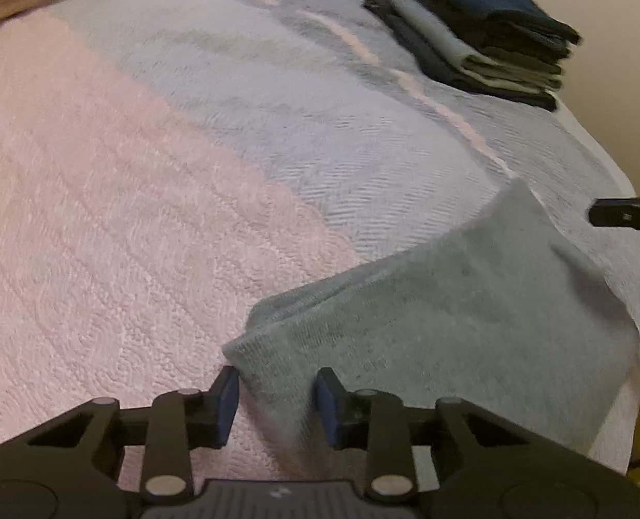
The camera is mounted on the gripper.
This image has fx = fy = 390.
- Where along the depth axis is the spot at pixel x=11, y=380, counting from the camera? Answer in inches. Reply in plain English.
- Looks like 5.4 inches.
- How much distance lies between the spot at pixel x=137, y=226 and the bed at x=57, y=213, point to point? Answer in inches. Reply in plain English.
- Close to 2.1 inches.
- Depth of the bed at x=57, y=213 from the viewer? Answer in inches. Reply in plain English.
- 7.5 inches or so.
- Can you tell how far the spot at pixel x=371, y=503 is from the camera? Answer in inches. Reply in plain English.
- Maybe 2.3 inches.
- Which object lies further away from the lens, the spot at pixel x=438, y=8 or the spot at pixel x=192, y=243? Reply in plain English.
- The spot at pixel x=438, y=8.
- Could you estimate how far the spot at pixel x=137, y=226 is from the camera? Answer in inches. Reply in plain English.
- Approximately 8.1 inches.
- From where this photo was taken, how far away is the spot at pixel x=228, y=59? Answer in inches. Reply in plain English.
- Maybe 12.5 inches.
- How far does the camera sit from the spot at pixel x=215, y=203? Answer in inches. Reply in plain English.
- Around 9.1 inches.
